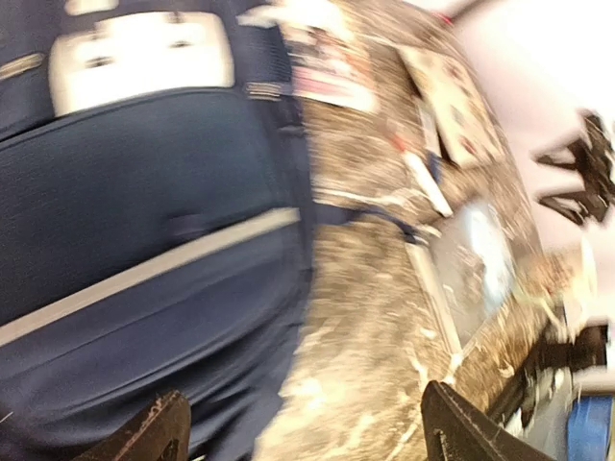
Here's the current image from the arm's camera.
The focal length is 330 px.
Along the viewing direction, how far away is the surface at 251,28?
roughly 23.6 cm
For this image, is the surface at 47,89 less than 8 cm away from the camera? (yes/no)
no
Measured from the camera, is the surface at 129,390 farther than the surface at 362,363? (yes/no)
no
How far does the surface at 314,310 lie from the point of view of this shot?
roughly 27.9 cm
